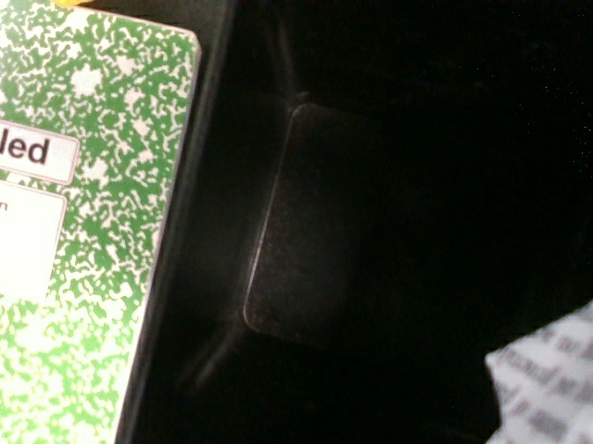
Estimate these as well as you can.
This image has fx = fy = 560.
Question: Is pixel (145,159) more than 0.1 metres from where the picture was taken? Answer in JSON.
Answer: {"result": true}

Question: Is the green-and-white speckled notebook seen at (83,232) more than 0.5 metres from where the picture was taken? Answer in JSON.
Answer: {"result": false}

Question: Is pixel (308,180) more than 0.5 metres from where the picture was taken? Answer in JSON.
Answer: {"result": false}

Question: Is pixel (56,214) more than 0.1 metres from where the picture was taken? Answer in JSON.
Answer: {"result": true}

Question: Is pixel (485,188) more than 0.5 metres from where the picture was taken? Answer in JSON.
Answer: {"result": false}

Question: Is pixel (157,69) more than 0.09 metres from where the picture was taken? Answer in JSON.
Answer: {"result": true}

